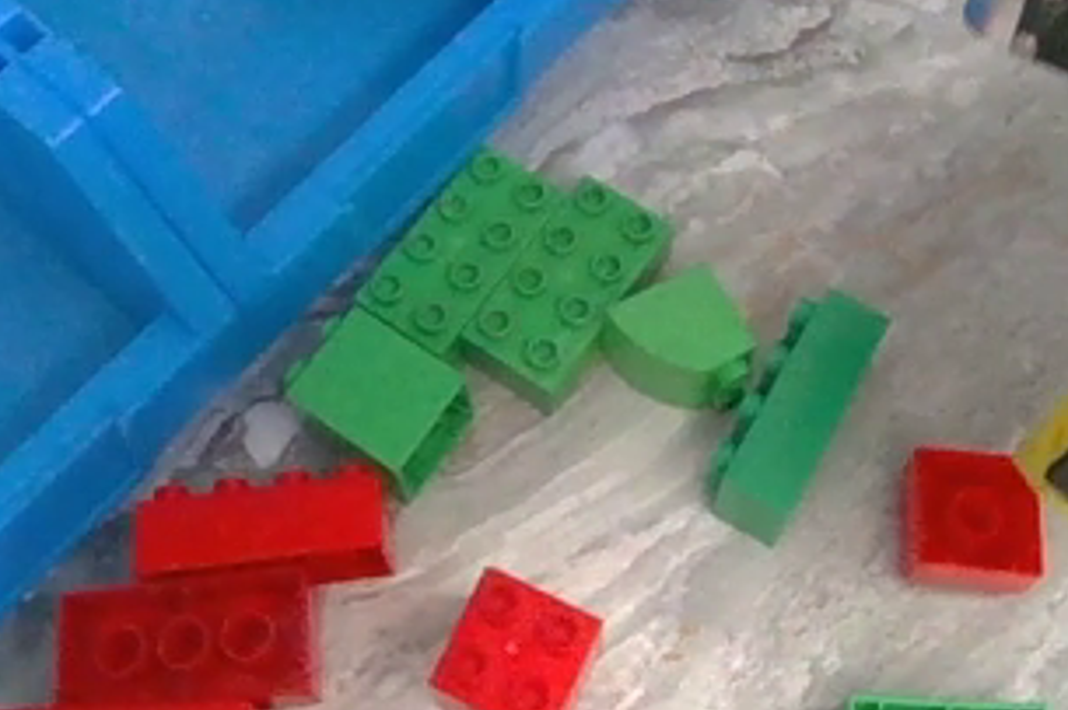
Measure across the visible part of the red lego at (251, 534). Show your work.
Physical size ≈ 6.4 cm
Edge pixels: (136, 547), (386, 519)
Size in the image = √((386 − 136)² + (547 − 519)²) = 252 px
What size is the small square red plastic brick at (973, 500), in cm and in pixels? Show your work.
Physical size ≈ 3.5 cm
Edge pixels: (973, 452), (973, 589)
Size in the image = 589 − 452 = 137 px
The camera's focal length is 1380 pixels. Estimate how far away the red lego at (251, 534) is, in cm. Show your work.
Depth = focal length × physical size ÷ size in the image = 1380 × 6.4 ÷ 252 = 35.0 cm
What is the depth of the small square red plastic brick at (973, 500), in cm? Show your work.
Depth = focal length × physical size ÷ size in the image = 1380 × 3.5 ÷ 137 = 35.3 cm
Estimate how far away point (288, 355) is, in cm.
40.6
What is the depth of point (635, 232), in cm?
40.0
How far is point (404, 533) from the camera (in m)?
0.378
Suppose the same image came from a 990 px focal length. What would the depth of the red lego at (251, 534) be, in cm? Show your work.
Depth = focal length × physical size ÷ size in the image = 990 × 6.4 ÷ 252 = 25.1 cm
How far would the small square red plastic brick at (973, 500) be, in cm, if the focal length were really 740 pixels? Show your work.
Depth = focal length × physical size ÷ size in the image = 740 × 3.5 ÷ 137 = 18.9 cm
